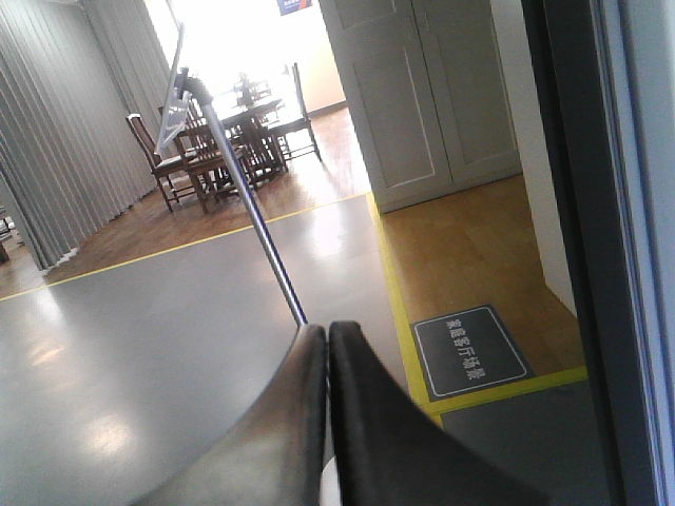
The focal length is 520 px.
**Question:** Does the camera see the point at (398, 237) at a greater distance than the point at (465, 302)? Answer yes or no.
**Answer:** yes

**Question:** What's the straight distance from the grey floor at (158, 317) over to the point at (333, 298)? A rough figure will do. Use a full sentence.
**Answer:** A string stretched from the grey floor at (158, 317) to the point at (333, 298) would measure 107 centimetres.

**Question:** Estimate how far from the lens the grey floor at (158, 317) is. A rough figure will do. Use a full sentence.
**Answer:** The distance between the camera and the grey floor at (158, 317) comes out to 287 centimetres.

